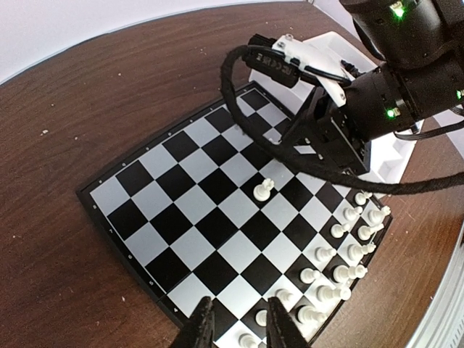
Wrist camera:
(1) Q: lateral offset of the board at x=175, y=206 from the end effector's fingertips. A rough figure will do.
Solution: left 0.07m
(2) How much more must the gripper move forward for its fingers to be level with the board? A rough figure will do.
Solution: 0.14m
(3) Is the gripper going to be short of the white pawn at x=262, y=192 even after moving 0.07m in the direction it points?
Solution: yes
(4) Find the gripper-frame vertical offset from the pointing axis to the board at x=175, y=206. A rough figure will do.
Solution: down 0.03m
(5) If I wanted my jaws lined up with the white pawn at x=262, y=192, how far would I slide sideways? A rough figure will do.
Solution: right 0.02m
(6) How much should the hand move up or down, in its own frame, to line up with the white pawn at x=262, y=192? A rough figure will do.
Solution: down 0.03m
